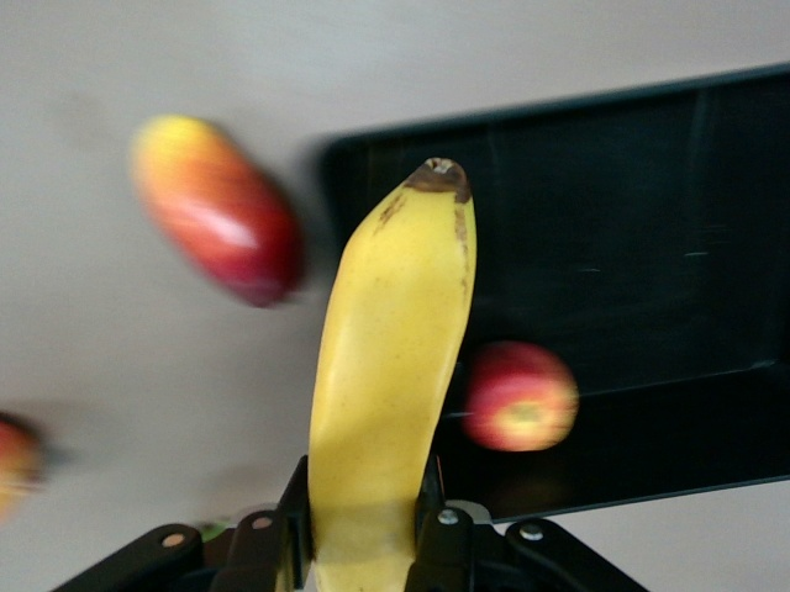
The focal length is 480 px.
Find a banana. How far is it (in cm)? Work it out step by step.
Location: (404, 283)
Opposite edges: (319, 360), (446, 389)
Size in pixels = √((446 − 319)² + (389 − 360)²) = 130 px
Physical size ≈ 3.5 cm
Depth = focal length × physical size ÷ size in pixels = 480 × 3.5 ÷ 130 = 12.9 cm
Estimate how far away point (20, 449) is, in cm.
35.5
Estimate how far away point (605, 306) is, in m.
0.348
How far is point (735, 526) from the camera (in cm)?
44.8
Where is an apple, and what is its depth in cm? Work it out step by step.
Location: (522, 394)
Opposite edges: (514, 450), (530, 343)
Size in pixels = √((530 − 514)² + (450 − 343)²) = 108 px
Physical size ≈ 7.3 cm
Depth = focal length × physical size ÷ size in pixels = 480 × 7.3 ÷ 108 = 32.4 cm
